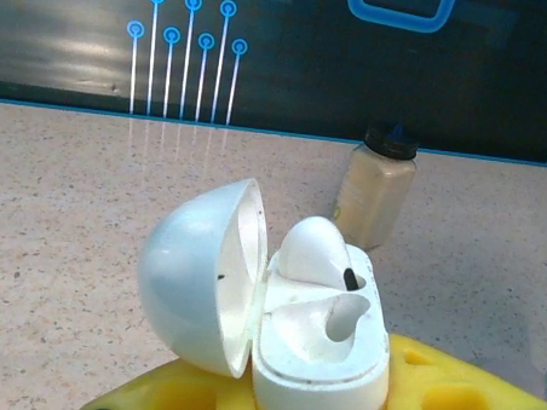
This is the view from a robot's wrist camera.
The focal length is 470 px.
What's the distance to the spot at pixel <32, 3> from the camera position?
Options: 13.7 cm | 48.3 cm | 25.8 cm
48.3 cm
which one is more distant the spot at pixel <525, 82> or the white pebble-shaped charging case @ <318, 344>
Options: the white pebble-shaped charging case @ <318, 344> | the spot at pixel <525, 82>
the spot at pixel <525, 82>
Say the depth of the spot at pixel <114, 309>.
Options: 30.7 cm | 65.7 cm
30.7 cm
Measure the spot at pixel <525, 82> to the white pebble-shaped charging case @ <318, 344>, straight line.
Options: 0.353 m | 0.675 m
0.675 m
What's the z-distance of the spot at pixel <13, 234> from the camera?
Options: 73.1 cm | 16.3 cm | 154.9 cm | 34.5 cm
34.5 cm
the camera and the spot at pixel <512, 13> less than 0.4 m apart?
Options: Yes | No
No
